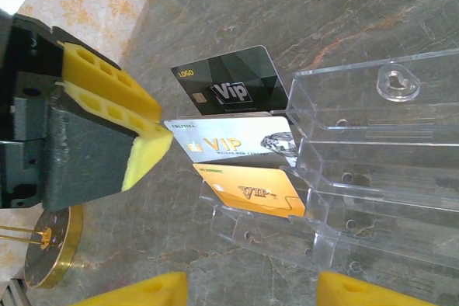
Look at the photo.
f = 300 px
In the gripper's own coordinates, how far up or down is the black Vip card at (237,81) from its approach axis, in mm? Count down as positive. -40
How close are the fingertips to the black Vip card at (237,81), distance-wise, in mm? 132
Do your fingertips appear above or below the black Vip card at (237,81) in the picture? below
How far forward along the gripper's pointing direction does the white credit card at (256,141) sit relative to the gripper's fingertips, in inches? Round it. 4
